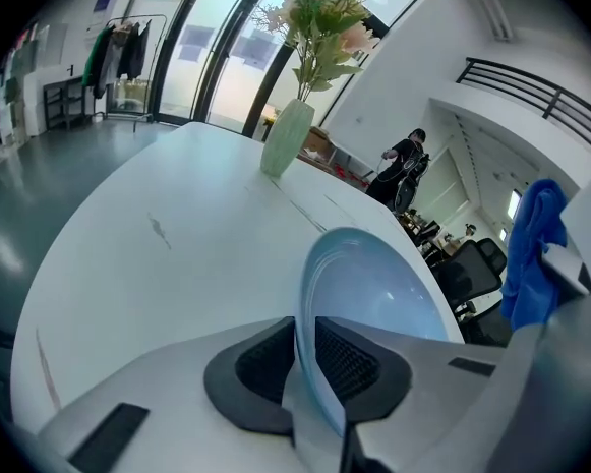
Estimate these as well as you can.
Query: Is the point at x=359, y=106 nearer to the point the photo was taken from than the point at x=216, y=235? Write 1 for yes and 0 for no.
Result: 0
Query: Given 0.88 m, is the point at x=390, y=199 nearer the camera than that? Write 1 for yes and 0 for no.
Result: 0
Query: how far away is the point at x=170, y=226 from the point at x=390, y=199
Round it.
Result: approximately 2.10 m
